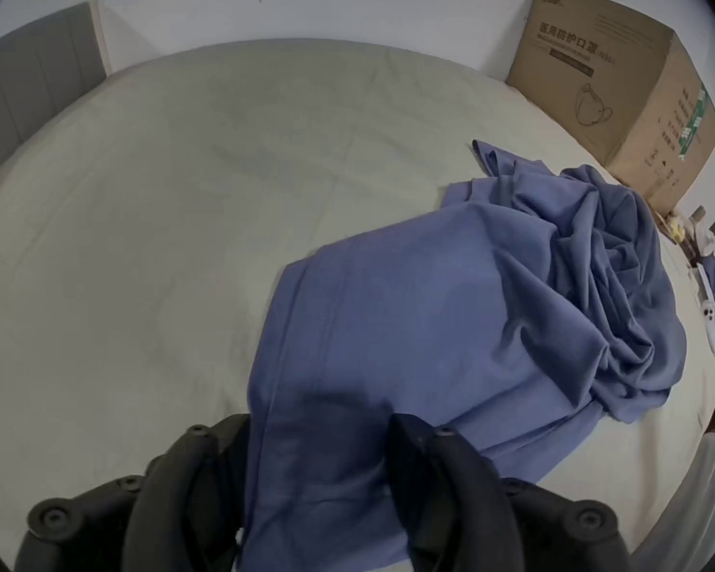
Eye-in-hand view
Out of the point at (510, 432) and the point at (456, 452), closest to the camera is the point at (456, 452).
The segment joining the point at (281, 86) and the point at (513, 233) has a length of thirteen inches.
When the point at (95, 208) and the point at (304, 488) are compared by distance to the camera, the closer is the point at (304, 488).
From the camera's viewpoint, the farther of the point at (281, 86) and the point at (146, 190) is the point at (281, 86).
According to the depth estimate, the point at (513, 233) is eight inches from the camera.
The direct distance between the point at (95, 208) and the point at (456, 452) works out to eleven inches.
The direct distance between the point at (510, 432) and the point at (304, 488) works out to five inches.
